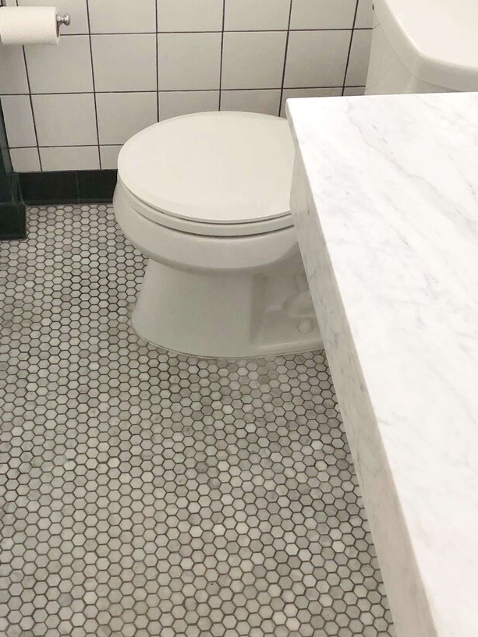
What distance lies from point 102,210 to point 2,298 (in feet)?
1.26

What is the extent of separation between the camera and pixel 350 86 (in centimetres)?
203

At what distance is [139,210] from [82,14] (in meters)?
0.54

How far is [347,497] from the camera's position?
5.22ft

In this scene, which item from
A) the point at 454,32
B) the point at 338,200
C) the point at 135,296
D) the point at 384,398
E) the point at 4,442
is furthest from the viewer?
the point at 135,296

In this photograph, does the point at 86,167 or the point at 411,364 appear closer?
the point at 411,364

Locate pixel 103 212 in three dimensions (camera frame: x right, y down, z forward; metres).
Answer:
(-0.34, -0.27, 2.15)

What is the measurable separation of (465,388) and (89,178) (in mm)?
1558

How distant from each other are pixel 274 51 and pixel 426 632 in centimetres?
157

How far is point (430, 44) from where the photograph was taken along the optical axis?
1.31 m

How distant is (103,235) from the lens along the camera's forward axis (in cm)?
209

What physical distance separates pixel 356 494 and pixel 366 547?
0.12 meters

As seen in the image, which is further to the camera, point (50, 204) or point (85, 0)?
point (50, 204)

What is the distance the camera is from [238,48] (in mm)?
1914

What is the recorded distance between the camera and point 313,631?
4.62ft

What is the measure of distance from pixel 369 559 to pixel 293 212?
0.74 m

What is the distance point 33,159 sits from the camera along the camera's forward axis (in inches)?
81.0

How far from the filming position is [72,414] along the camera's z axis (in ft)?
5.54

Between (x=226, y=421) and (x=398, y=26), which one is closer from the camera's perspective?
(x=398, y=26)

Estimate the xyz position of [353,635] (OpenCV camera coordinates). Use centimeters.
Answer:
(19, 52, 141)

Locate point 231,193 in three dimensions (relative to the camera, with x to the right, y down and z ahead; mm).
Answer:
(-13, -224, 1535)

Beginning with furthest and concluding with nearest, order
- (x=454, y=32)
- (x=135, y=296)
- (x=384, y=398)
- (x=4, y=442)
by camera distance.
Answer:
(x=135, y=296) > (x=4, y=442) > (x=454, y=32) > (x=384, y=398)

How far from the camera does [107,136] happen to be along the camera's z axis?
2.03 meters
